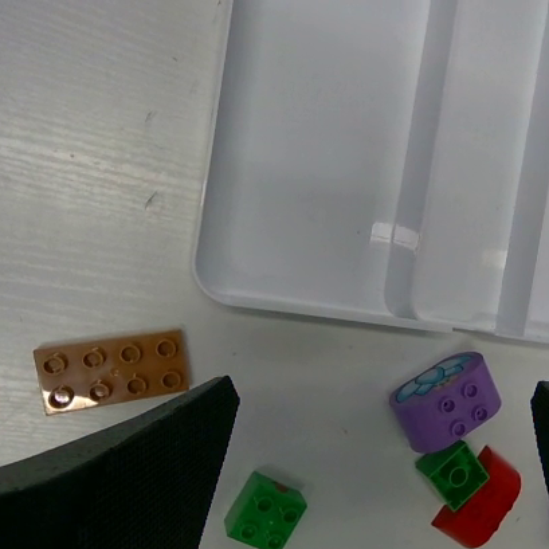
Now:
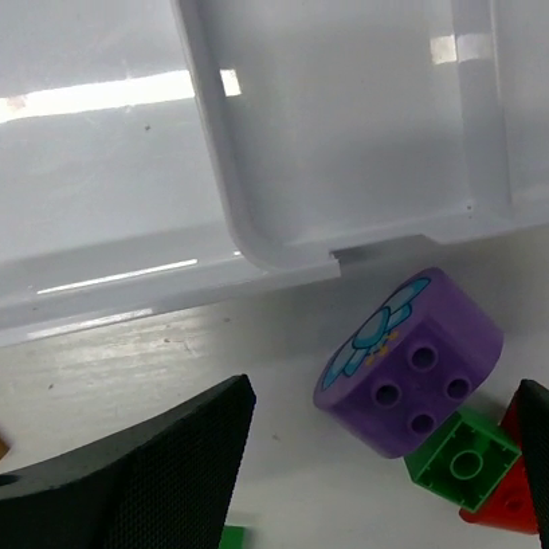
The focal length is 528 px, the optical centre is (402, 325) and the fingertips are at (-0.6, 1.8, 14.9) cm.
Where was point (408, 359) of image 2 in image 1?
[465, 388]
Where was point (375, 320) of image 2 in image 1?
[431, 372]
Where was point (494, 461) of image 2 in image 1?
[473, 479]
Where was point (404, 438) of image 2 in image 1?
[447, 436]
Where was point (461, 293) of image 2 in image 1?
[487, 368]
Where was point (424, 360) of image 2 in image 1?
[471, 392]
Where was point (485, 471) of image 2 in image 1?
[467, 484]
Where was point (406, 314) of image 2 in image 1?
[459, 369]
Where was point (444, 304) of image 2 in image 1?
[483, 368]
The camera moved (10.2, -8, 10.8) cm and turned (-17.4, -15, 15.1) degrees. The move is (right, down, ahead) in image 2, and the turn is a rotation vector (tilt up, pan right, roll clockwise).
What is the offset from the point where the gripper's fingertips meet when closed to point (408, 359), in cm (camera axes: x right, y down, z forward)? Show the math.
Match in image 1: (465, 388)
Lens distortion: small
With the camera's turn undone = (465, 388) rotated by (17.4, 15, -15.1) degrees = (609, 186)
Disparity in x = 609 - 408 = 201 px
Pixels from centre = 609 - 402 = 207 px
Depth = (focal length * move right - pixels from centre * move ahead) / disparity = (528 * 10.2 - 207 * 10.8) / 201 = (5385.6 - 2235.6) / 201 = 3150 / 201 = 15.7 cm
Right of the camera = (x - centre x) * depth / focal length = (408 - 402) * 15.7 / 528 = 0.2 cm
Down from the camera = (y - centre y) * depth / focal length = (359 - 325) * 15.7 / 528 = 1.0 cm
Offset = (right, down, depth) - fingertips = (0.2, 1.0, 15.7) - (-0.6, 1.8, 14.9) = (0.8, -0.8, 0.8) cm
Between the fingers? maybe
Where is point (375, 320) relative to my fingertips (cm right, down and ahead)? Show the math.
Match in image 1: (431, 372)
Lens distortion: small
With the camera's turn undone = (431, 372) rotated by (17.4, 15, -15.1) degrees = (567, 179)
Disparity in x = 567 - 375 = 192 px
Pixels from centre = 567 - 402 = 165 px
Depth = (focal length * move right - pixels from centre * move ahead) / disparity = (528 * 10.2 - 165 * 10.8) / 192 = (5385.6 - 1782) / 192 = 3603.6 / 192 = 18.8 cm
Right of the camera = (x - centre x) * depth / focal length = (375 - 402) * 18.8 / 528 = -1.0 cm
Down from the camera = (y - centre y) * depth / focal length = (320 - 325) * 18.8 / 528 = -0.2 cm
Offset = (right, down, depth) - fingertips = (-1.0, -0.2, 18.8) - (-0.6, 1.8, 14.9) = (-0.4, -2.0, 3.9) cm
Between the fingers? no
